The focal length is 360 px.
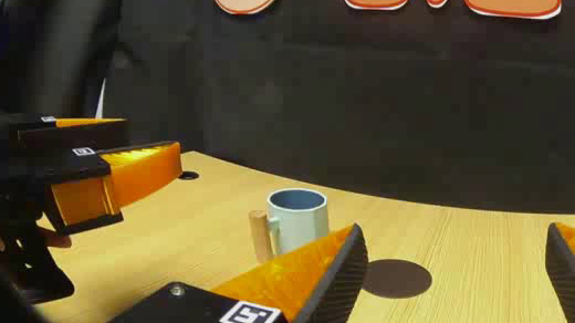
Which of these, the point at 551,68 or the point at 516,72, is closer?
the point at 551,68

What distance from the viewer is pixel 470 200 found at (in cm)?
55.5

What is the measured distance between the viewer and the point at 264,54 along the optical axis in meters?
0.70

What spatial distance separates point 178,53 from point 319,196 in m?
0.64

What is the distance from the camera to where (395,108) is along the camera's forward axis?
564mm

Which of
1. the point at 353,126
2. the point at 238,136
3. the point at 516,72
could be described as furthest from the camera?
the point at 238,136

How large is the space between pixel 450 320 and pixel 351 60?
476 mm

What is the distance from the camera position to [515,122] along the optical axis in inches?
17.61

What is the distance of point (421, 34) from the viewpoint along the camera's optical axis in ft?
1.58

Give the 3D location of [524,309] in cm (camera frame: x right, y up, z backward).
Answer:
(22.0, -20.1, -29.4)

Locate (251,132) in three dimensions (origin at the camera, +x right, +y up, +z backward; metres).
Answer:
(-0.081, 0.069, -0.798)

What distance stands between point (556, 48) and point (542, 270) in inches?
14.16

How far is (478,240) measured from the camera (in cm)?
45.3

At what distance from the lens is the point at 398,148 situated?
593mm

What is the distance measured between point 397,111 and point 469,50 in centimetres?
16.9

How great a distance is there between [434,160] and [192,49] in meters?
0.65

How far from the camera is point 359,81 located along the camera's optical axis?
58.4 cm

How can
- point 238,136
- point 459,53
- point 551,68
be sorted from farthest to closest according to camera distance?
1. point 238,136
2. point 459,53
3. point 551,68

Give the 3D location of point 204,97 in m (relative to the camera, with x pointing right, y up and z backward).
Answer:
(-0.217, 0.160, -0.869)

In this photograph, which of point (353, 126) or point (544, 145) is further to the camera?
point (353, 126)

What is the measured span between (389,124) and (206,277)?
41.0 cm

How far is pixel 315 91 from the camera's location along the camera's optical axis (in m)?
0.65

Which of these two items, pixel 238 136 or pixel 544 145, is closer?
pixel 544 145
